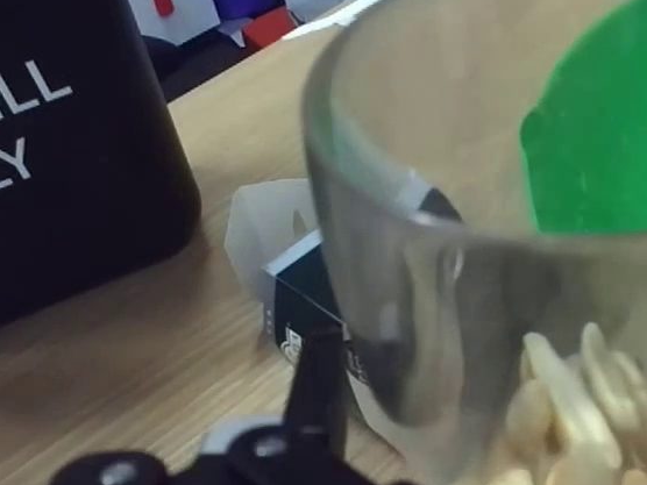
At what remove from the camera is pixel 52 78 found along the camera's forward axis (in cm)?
35.3

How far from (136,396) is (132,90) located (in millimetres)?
131

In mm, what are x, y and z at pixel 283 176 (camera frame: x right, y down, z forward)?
(-21, -37, 480)

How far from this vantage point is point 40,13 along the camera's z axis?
1.101 feet

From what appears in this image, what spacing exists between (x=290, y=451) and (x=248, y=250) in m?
0.255

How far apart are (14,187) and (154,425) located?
11.6cm

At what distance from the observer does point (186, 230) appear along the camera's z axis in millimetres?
439

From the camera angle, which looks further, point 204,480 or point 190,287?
point 190,287

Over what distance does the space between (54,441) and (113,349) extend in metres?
0.051

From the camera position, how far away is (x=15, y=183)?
375mm

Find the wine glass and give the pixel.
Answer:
(610, 291)

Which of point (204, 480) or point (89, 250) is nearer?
point (204, 480)

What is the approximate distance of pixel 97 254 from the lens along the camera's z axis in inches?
16.45

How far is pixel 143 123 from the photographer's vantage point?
0.388 metres

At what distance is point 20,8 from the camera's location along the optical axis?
0.331 meters

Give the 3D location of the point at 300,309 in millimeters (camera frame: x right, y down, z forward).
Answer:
(-8, 24, 311)

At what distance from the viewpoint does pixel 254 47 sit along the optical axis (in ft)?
3.479

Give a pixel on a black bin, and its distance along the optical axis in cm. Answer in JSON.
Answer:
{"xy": [76, 240], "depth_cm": 40.7}
